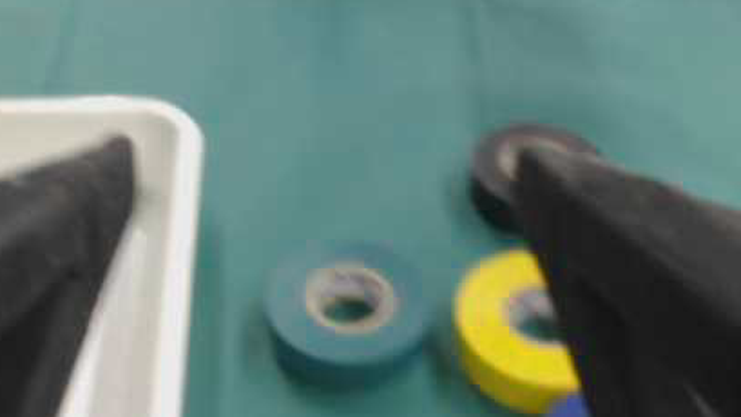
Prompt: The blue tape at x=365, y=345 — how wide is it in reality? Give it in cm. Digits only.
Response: 6.7

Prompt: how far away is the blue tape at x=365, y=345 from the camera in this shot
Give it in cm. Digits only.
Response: 47.5

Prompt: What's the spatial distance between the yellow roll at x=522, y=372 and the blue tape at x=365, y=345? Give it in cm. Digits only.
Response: 6.5

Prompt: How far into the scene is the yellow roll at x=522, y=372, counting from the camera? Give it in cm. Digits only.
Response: 46.5

